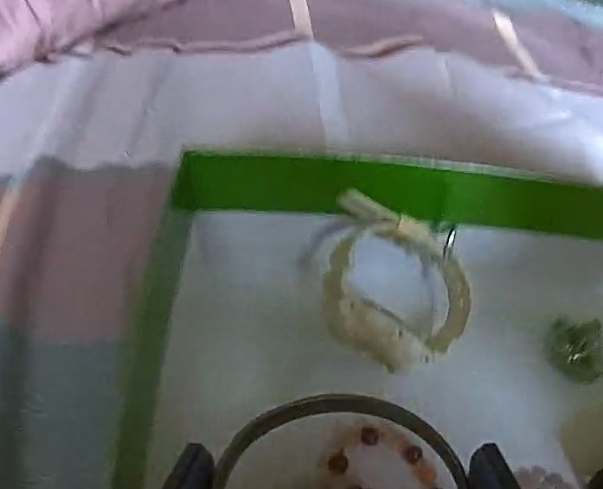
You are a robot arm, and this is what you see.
Compare the depth of the surface at (380,408) and the surface at (199,282); which is closer to the camera?
=> surface at (380,408)
I want to know how far the surface at (576,227) is from the surface at (199,282). Use m. Just the number.
=> 0.176
Assess if the surface at (576,227) is at a larger distance from the camera than the surface at (65,466).
=> yes
Along the viewing direction, how far away is the surface at (566,399), in m? Just the number.
=> 0.218
Could you check if the surface at (349,29) is closer to the camera than 0.61 m?
=> yes
